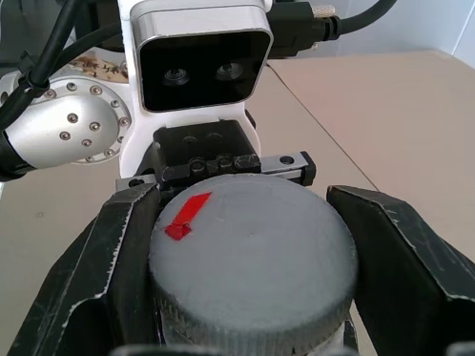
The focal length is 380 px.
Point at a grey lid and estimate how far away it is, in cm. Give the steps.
Pixel: (253, 261)
Edge pixels: (151, 245), (354, 289)
Size in pixels = √((354 - 151)² + (289 - 245)²) = 208 px
Real size ≈ 4.3 cm
Distance = focal length × real size / size in pixels = 380 × 4.3 / 208 = 7.9 cm
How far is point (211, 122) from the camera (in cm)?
15.1
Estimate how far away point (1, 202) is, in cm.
36.6
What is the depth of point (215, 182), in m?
0.100
